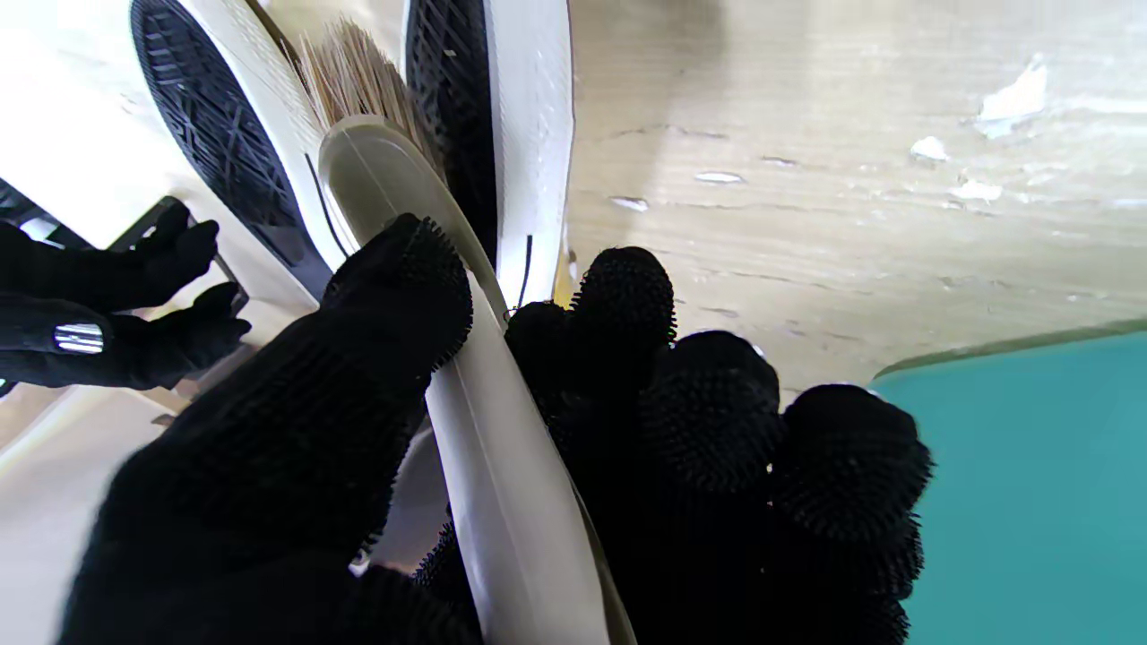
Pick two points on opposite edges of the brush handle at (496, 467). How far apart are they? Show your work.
Actual span: about 2.0 cm
Endpoints: (446, 481), (556, 452)
Apparent span = sqrt((556 - 446)^2 + (481 - 452)^2) = 114 px
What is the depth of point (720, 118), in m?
0.18
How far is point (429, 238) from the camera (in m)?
0.09
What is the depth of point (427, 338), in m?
0.08
